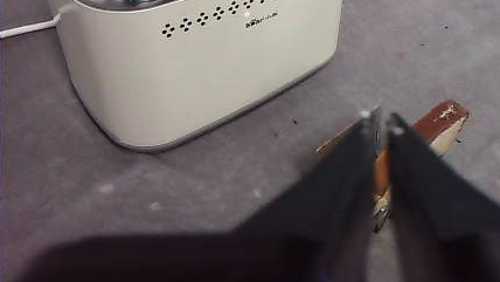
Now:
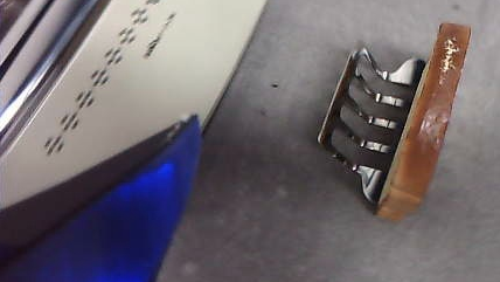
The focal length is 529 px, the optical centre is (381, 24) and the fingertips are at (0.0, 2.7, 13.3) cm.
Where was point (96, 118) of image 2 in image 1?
[199, 37]
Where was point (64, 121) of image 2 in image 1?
[184, 21]
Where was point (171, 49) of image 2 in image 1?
[260, 35]
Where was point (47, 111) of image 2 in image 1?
[180, 6]
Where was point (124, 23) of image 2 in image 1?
out of view
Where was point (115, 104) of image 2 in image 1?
[210, 39]
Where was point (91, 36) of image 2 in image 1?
out of view
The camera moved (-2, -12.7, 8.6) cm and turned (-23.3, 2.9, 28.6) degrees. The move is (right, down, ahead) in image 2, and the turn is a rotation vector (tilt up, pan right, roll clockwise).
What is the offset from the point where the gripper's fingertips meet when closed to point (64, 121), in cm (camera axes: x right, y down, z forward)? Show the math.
Same point in image 1: (184, 21)
Lens distortion: small
Without the rotation = (184, 21) rotated by (23.3, -2.9, -28.6) degrees = (112, -86)
Shift in y = -86 - 121 = -207 px
Pixels from centre = -86 - 24 = -110 px
Depth = (focal length × move down - pixels from centre × move ahead) / shift = (529 × (-12.7) - (-110) × 8.6) / (-207) = (-6718.3 - (-946)) / (-207) = -5772.3 / (-207) = 27.9 cm
Right of the camera = (x - centre x) × depth / focal length = (64 - 381) × 27.9 / 529 = -16.7 cm
Down from the camera = (y - centre y) × depth / focal length = (121 - 24) × 27.9 / 529 = 5.1 cm
From the fingertips = (right, down, depth) - fingertips = (-16.7, 5.1, 27.9) - (0.0, 2.7, 13.3) = (-16.7, 2.4, 14.6) cm
Is that point where the fingertips would close? no
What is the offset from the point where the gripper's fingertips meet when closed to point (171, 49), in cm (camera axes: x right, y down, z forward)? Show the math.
Same point in image 1: (260, 35)
Lens distortion: small
Without the rotation = (260, 35) rotated by (23.3, -2.9, -28.6) degrees = (191, -112)
Shift in y = -112 - 49 = -161 px
Pixels from centre = -112 - 24 = -136 px
Depth = (focal length × move down - pixels from centre × move ahead) / shift = (529 × (-12.7) - (-136) × 8.6) / (-161) = (-6718.3 - (-1169.6)) / (-161) = -5548.7 / (-161) = 34.5 cm
Right of the camera = (x - centre x) × depth / focal length = (171 - 381) × 34.5 / 529 = -13.7 cm
Down from the camera = (y - centre y) × depth / focal length = (49 - 24) × 34.5 / 529 = 1.6 cm
From the fingertips = (right, down, depth) - fingertips = (-13.7, 1.6, 34.5) - (0.0, 2.7, 13.3) = (-13.7, -1.1, 21.2) cm
Is that point where the fingertips would close? no
